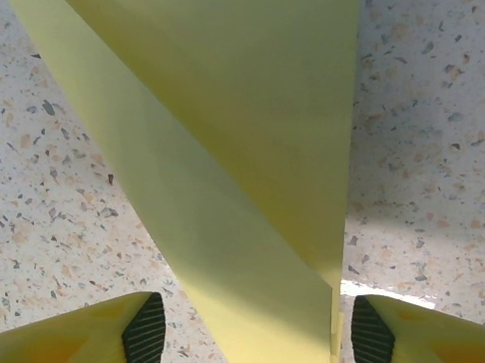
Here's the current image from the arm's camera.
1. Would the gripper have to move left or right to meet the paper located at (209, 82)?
left
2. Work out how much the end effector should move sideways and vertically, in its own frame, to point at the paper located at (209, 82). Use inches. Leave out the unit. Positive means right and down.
(-0.6, -1.8)
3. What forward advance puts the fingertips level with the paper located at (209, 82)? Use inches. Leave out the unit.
1.6
